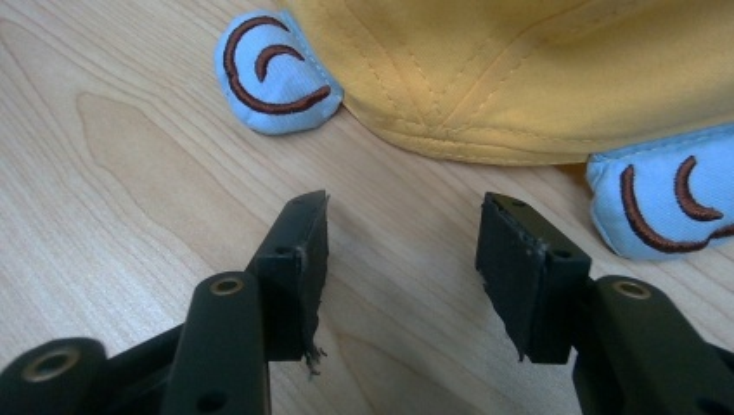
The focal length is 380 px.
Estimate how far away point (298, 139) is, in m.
0.13
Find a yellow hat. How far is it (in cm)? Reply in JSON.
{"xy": [485, 82], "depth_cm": 10.2}
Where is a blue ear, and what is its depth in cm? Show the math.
Position in the image: (284, 94)
Endpoints: (232, 21), (308, 129)
Apparent span = √((308 - 232)² + (129 - 21)²) = 132 px
Actual span ≈ 4.2 cm
Depth = focal length · actual span / apparent span = 380 · 4.2 / 132 = 12.1 cm
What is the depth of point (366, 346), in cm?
10.1
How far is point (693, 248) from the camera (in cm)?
10.1
